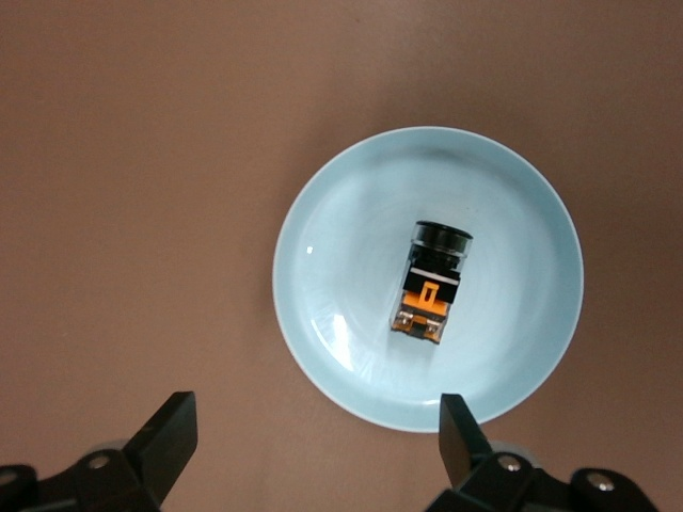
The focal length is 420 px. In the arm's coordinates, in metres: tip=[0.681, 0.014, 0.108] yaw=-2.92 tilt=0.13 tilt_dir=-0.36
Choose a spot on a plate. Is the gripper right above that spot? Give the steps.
Plate: at (320, 266)
Spot straight below the gripper: (346, 353)
Gap right in the picture: about -0.016 m
Gap up in the picture: about 0.057 m
Picture right, in the arm's axes = (cos(yaw), sin(yaw)) = (cos(-2.92), sin(-2.92)) = (-0.976, -0.220)
Picture up, in the arm's axes = (-sin(yaw), cos(yaw)) = (0.220, -0.976)
Move = gap right * picture right + gap up * picture up = -0.016 * (-0.976, -0.220) + 0.057 * (0.220, -0.976) = (0.028, -0.052) m
New position = tip + move = (0.681, 0.014) + (0.028, -0.052) = (0.709, -0.038) m
Distance to move = sqrt(0.028^2 + (-0.052)^2) = 0.059 m
Lined up (within 0.02 m)? 0.059 >= 0.02, so no
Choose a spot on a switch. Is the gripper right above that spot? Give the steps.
Switch: at (432, 286)
Spot straight below the gripper: (346, 353)
Gap right in the picture: about 0.053 m
Gap up in the picture: about 0.047 m
Picture right, in the arm's axes = (cos(yaw), sin(yaw)) = (cos(-2.92), sin(-2.92)) = (-0.976, -0.220)
Picture up, in the arm's axes = (-sin(yaw), cos(yaw)) = (0.220, -0.976)
Move = gap right * picture right + gap up * picture up = 0.053 * (-0.976, -0.220) + 0.047 * (0.220, -0.976) = (-0.041, -0.058) m
New position = tip + move = (0.681, 0.014) + (-0.041, -0.058) = (0.640, -0.044) m
Distance to move = sqrt((-0.041)^2 + (-0.058)^2) = 0.071 m
Lined up (within 0.02 m)? 0.071 >= 0.02, so no
